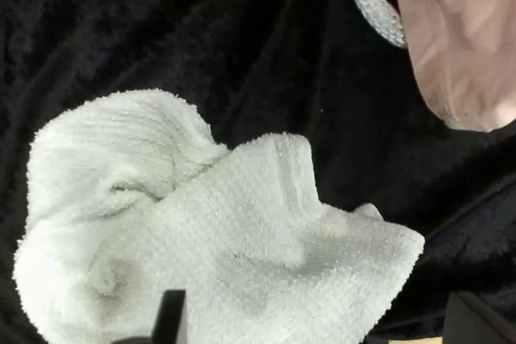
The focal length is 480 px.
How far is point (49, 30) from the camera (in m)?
0.252
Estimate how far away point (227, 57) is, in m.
0.267
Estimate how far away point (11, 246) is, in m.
0.279
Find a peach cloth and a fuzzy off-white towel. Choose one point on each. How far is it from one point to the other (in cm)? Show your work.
Peach cloth: at (501, 51), depth ≈ 24.4 cm
Fuzzy off-white towel: at (167, 212), depth ≈ 25.1 cm
Gap across the image ≈ 18.8 cm
Depth gap = 25.1 - 24.4 = 0.7 cm
Total distance = √(gap across the image² + depth gap²) = √(18.8² + 0.7²) = 18.8 cm
